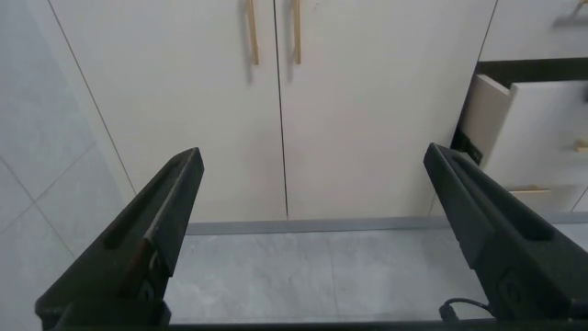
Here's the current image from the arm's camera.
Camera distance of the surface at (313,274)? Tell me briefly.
Around 0.877 meters.
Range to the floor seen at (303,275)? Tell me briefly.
It's about 0.875 meters away.
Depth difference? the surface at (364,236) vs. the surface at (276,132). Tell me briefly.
by 0.248 meters
